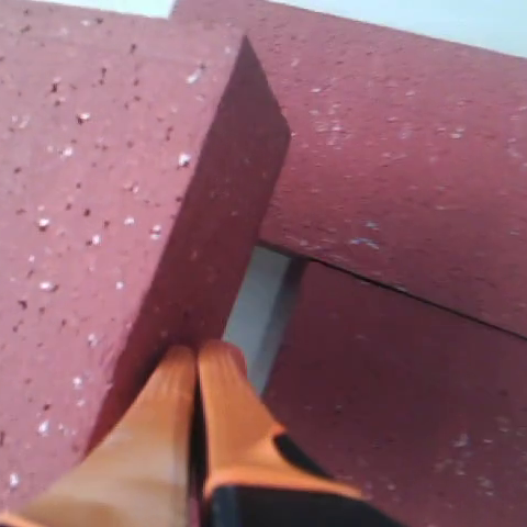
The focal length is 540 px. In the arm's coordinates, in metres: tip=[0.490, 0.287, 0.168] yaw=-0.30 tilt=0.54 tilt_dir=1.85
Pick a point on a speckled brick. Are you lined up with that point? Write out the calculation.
Speckled brick: pixel (421, 403)
Where the gripper would land: (288, 335)
Gap right in the picture ≈ 0.056 m
Gap up in the picture ≈ -0.026 m
Picture right, in the arm's axes = (cos(yaw), sin(yaw)) = (cos(-0.30), sin(-0.30)) = (0.955, -0.296)
Picture up, in the arm's axes = (-sin(yaw), cos(yaw)) = (0.296, 0.955)
Move = gap right · picture right + gap up · picture up = 0.056 · (0.955, -0.296) + (-0.026) · (0.296, 0.955) = (0.046, -0.041) m
Goal = tip + move = (0.490, 0.287) + (0.046, -0.041) = (0.536, 0.246) m
Length of the move = √(0.046² + (-0.041)²) = 0.062 m
Lined up (within 0.02 m)? 0.062 ≥ 0.02, so no
